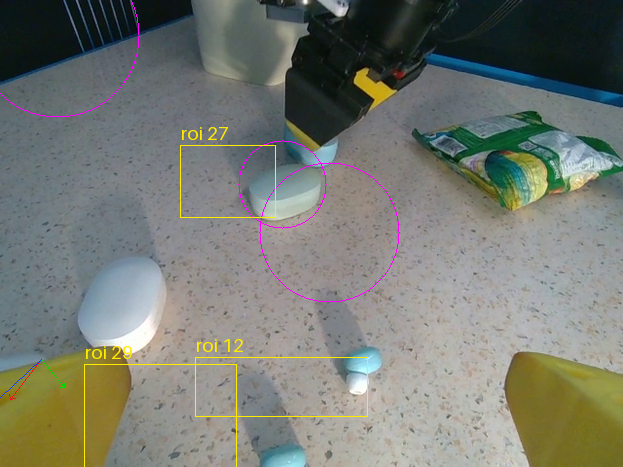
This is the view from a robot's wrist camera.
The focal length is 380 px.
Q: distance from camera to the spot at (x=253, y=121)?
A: Estimated at 41.3 centimetres.
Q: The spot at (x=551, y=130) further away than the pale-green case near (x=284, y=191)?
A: yep
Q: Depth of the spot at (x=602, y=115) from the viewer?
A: Approximately 46.6 centimetres.
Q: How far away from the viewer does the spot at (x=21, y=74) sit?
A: Maybe 50.2 centimetres.
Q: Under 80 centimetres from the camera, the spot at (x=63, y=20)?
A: yep
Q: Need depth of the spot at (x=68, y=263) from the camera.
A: I'd estimate 26.1 centimetres.
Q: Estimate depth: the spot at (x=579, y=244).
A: Roughly 29.8 centimetres.
